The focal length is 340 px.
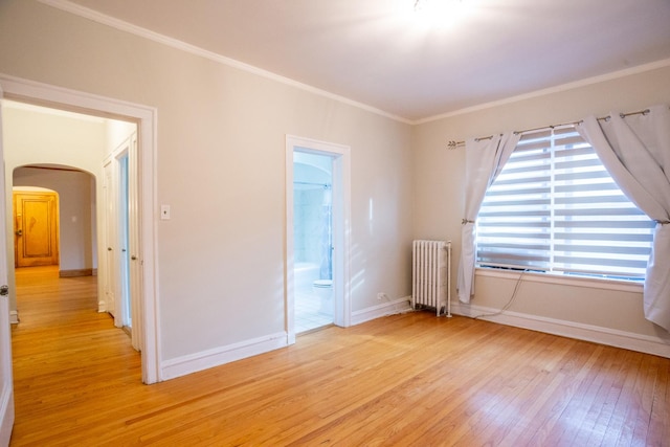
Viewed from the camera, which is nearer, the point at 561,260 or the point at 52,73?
the point at 52,73

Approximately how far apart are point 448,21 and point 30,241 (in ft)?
37.9

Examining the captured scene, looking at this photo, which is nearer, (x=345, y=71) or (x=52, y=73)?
(x=52, y=73)

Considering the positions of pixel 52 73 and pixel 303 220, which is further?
pixel 303 220

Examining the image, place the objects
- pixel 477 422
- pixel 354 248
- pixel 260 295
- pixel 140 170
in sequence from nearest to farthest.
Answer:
1. pixel 477 422
2. pixel 140 170
3. pixel 260 295
4. pixel 354 248

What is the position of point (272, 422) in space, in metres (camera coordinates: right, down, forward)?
(-0.39, 1.23, 2.08)

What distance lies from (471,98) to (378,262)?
2264mm

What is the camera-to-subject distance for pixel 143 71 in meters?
2.52

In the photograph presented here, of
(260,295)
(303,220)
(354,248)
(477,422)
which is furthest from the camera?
(303,220)

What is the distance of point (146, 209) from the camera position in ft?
8.32

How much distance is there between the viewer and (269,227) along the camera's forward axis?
3.24 metres

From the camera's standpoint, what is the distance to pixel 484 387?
98.3 inches

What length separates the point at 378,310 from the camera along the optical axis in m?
4.32

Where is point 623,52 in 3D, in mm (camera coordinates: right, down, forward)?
(2454, -1452, 2861)

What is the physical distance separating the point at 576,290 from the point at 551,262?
1.17 ft

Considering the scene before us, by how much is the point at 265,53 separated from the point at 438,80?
1729 mm

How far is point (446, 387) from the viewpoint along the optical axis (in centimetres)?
249

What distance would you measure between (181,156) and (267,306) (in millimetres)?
1548

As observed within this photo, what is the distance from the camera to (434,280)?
436 cm

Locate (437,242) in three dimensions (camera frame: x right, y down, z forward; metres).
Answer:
(1.32, 0.24, 4.36)

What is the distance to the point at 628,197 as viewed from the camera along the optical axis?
123 inches

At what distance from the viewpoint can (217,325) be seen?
114 inches

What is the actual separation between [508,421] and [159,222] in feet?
9.07
